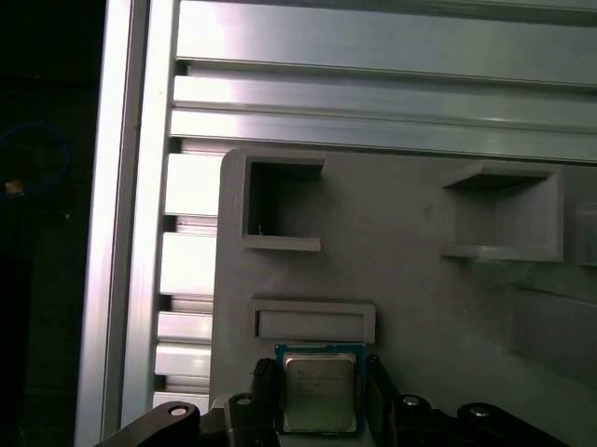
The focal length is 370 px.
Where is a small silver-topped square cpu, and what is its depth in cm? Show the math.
Position in the image: (320, 379)
Opposite edges: (284, 392), (354, 392)
Apparent size = 354 − 284 = 70 px
True size ≈ 2.7 cm
Depth = focal length × true size ÷ apparent size = 370 × 2.7 ÷ 70 = 14.3 cm
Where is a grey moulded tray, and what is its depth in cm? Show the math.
Position in the image: (508, 202)
Opposite edges: (452, 208), (562, 213)
Apparent size = √((562 − 452)² + (213 − 208)²) = 110 px
True size ≈ 4.8 cm
Depth = focal length × true size ÷ apparent size = 370 × 4.8 ÷ 110 = 16.1 cm
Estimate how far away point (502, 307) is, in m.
0.180
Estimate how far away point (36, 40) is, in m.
1.042
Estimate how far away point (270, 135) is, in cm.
18.8
